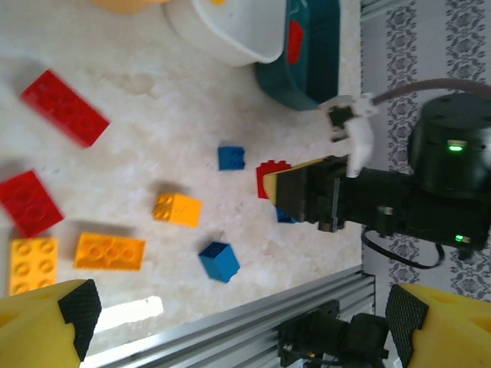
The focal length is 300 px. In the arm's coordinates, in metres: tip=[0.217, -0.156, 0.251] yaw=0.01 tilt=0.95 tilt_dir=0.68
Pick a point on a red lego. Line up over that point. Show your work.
Red lego: pixel (48, 95)
Spot straight below the gripper: (42, 240)
Gap right in the picture ≈ -0.003 m
Gap up in the picture ≈ 0.119 m
Picture right, in the arm's axes = (cos(yaw), sin(yaw)) = (cos(0.01), sin(0.01)) = (1.000, 0.010)
Picture up, in the arm's axes = (-sin(yaw), cos(yaw)) = (-0.010, 1.000)
Move = gap right * picture right + gap up * picture up = -0.003 * (1.000, 0.010) + 0.119 * (-0.010, 1.000) = (-0.004, 0.119) m
Target = tip + move = (0.217, -0.156) + (-0.004, 0.119) = (0.213, -0.037) m
Distance to move = sqrt((-0.004)^2 + 0.119^2) = 0.119 m
Lined up before moving (within 0.02 m)? 0.119 >= 0.02, so no
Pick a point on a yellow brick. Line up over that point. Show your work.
Yellow brick: pixel (178, 208)
Spot straight below the gripper: (42, 240)
Gap right in the picture ≈ 0.122 m
Gap up in the picture ≈ 0.027 m
Picture right, in the arm's axes = (cos(yaw), sin(yaw)) = (cos(0.01), sin(0.01)) = (1.000, 0.010)
Picture up, in the arm's axes = (-sin(yaw), cos(yaw)) = (-0.010, 1.000)
Move = gap right * picture right + gap up * picture up = 0.122 * (1.000, 0.010) + 0.027 * (-0.010, 1.000) = (0.122, 0.028) m
Target = tip + move = (0.217, -0.156) + (0.122, 0.028) = (0.339, -0.128) m
Distance to move = sqrt(0.122^2 + 0.028^2) = 0.125 m
Lined up before moving (within 0.02 m)? 0.125 >= 0.02, so no
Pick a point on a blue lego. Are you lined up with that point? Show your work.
Blue lego: pixel (219, 260)
Spot straight below the gripper: (42, 240)
Gap right in the picture ≈ 0.183 m
Gap up in the picture ≈ -0.035 m
Picture right, in the arm's axes = (cos(yaw), sin(yaw)) = (cos(0.01), sin(0.01)) = (1.000, 0.010)
Picture up, in the arm's axes = (-sin(yaw), cos(yaw)) = (-0.010, 1.000)
Move = gap right * picture right + gap up * picture up = 0.183 * (1.000, 0.010) + (-0.035) * (-0.010, 1.000) = (0.183, -0.033) m
Target = tip + move = (0.217, -0.156) + (0.183, -0.033) = (0.400, -0.189) m
Distance to move = sqrt(0.183^2 + (-0.033)^2) = 0.186 m
Lined up (within 0.02 m)? 0.186 >= 0.02, so no
